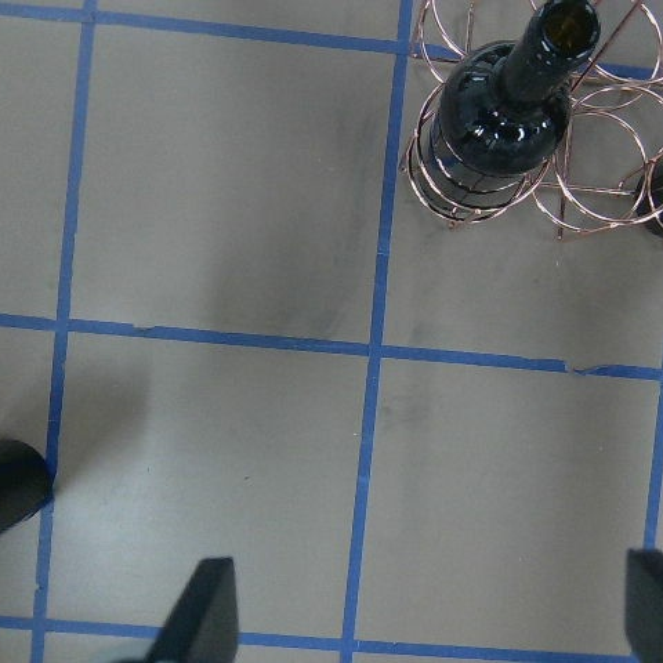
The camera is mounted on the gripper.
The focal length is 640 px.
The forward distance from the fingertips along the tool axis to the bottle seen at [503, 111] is 18.7 cm.
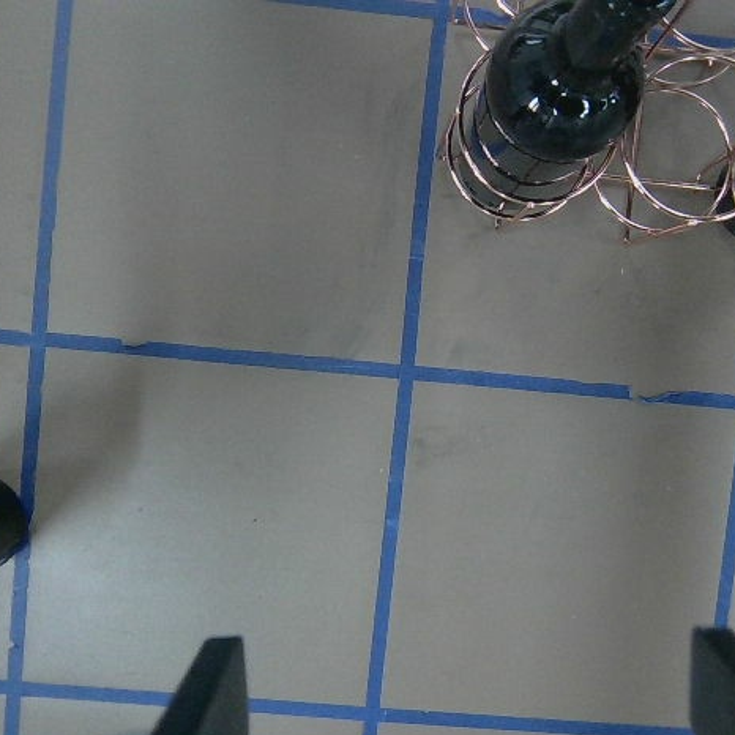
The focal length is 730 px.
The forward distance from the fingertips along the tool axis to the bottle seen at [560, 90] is 17.3 cm.
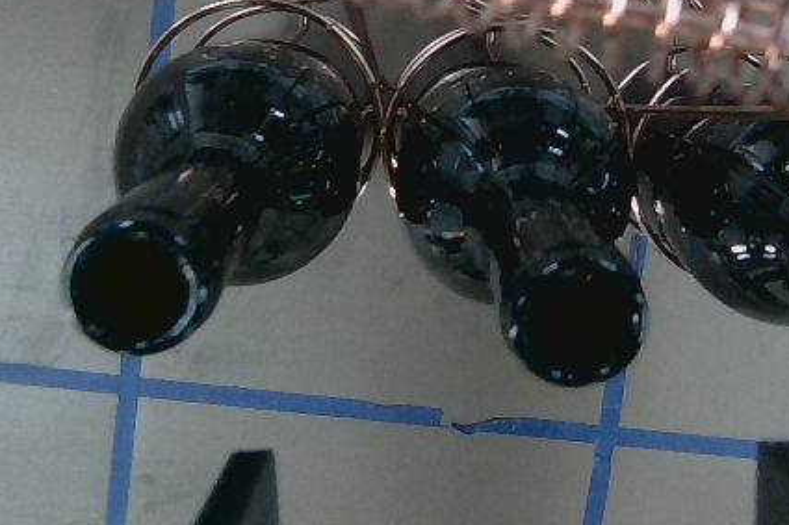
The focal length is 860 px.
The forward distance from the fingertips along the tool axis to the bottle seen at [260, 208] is 5.7 cm.
